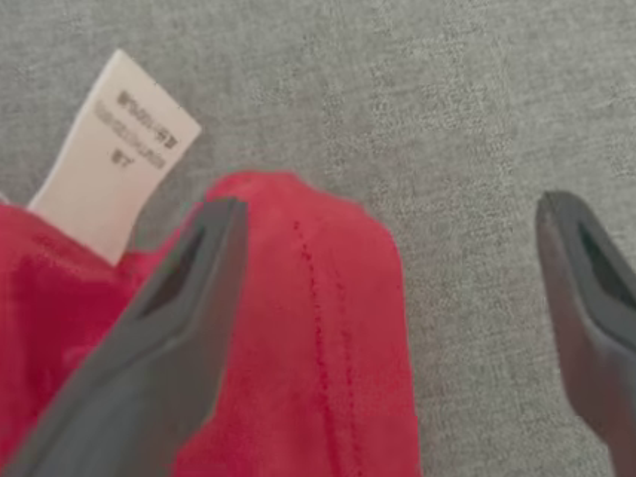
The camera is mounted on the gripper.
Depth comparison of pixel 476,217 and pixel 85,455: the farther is pixel 476,217.
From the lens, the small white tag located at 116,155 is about 17.5 cm away.
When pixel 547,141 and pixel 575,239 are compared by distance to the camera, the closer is pixel 575,239.
